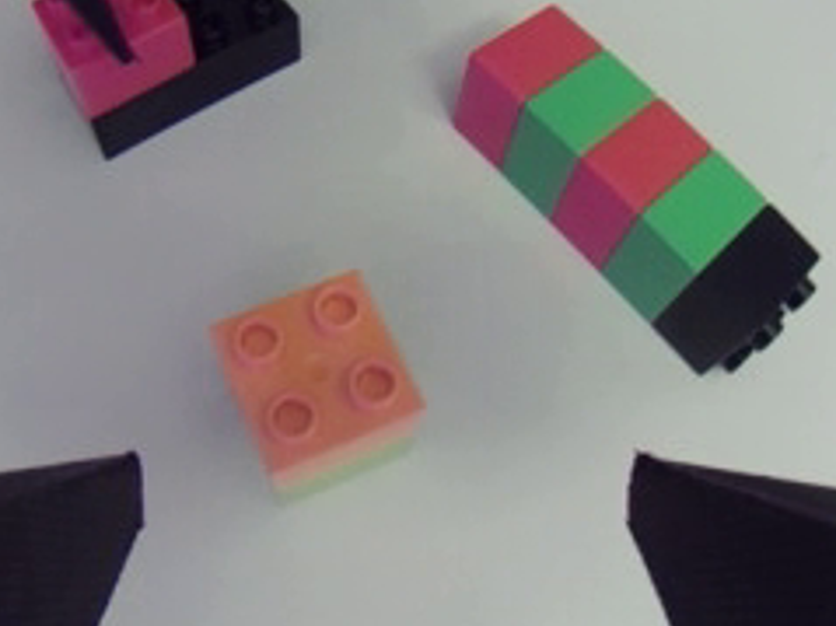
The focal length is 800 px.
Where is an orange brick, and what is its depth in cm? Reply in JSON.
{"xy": [320, 375], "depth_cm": 14.5}
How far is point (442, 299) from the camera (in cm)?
19.5
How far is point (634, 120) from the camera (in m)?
0.185
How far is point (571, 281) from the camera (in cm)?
20.0
